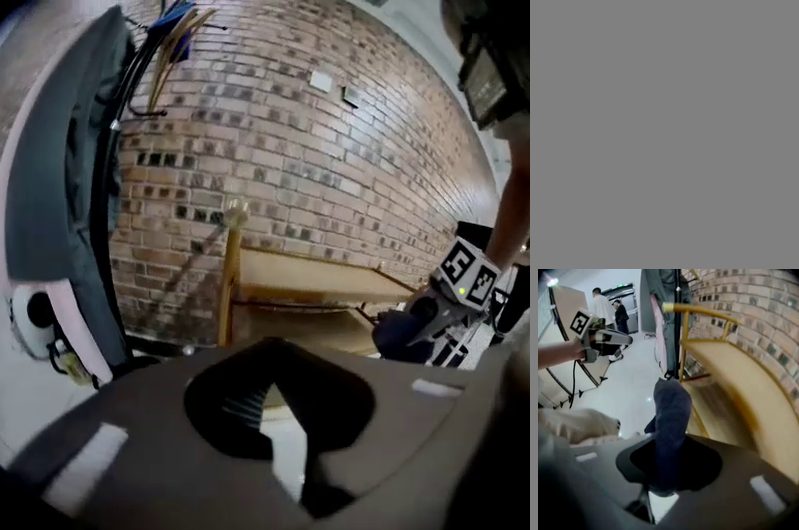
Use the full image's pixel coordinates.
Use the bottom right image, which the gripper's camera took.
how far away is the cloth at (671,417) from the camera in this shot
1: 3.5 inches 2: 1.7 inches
1

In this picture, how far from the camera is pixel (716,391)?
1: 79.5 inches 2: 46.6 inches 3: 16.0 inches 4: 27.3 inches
3

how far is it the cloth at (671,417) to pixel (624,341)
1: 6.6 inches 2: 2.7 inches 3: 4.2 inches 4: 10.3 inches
4

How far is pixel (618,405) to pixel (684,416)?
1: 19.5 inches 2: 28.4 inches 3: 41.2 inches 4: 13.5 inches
3

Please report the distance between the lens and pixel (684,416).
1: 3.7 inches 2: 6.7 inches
1

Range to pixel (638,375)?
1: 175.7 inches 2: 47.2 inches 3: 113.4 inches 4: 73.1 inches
2

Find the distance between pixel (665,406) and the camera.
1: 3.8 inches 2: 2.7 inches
1

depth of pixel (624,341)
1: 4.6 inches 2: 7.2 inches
2

